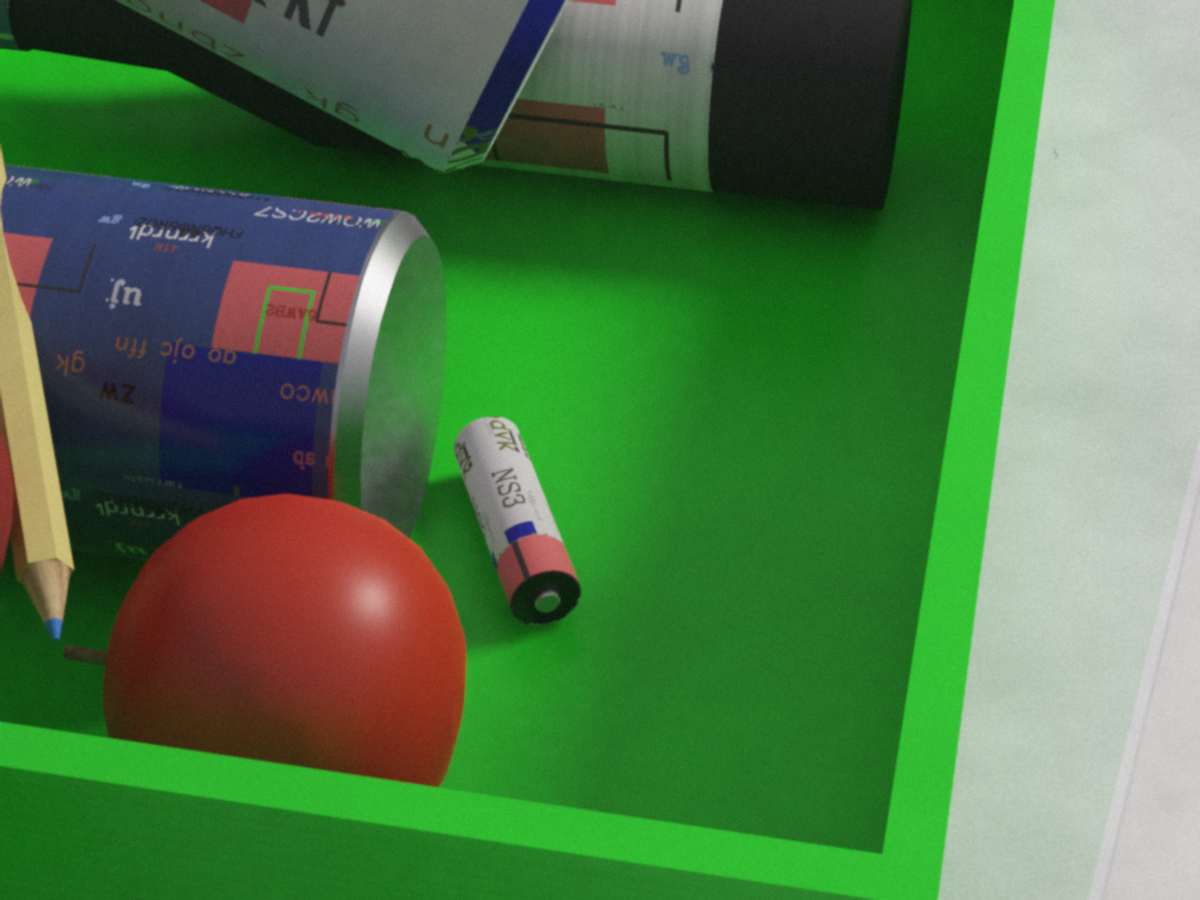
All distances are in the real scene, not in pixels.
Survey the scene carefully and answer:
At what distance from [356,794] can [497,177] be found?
0.28 meters

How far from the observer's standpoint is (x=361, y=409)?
0.48 metres

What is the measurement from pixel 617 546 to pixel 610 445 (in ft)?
0.11

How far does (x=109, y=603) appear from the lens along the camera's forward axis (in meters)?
0.53

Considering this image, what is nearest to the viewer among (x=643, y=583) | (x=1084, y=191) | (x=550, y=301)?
(x=643, y=583)

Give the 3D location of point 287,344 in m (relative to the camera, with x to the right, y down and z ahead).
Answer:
(-0.057, -0.019, 0.482)

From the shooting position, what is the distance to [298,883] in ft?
1.30

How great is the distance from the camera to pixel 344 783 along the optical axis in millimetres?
390

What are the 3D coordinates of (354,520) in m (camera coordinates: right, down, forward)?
(-0.042, 0.012, 0.452)

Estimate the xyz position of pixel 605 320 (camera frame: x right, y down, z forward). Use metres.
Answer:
(0.001, -0.029, 0.599)

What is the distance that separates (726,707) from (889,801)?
3.8 cm

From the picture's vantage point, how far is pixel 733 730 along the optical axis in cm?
49.9

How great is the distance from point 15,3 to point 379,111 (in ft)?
0.47

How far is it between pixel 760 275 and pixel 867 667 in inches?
5.14

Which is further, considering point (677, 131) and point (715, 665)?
point (677, 131)

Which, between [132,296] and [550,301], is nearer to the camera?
[132,296]

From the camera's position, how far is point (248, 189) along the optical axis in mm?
639

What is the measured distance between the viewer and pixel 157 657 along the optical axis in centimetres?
43.5

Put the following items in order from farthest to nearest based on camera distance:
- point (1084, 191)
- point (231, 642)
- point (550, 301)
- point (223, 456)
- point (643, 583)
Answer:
point (1084, 191)
point (550, 301)
point (643, 583)
point (223, 456)
point (231, 642)

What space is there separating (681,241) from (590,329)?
0.133ft

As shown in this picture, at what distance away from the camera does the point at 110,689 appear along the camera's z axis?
0.45 meters

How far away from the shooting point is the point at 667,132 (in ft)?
1.99
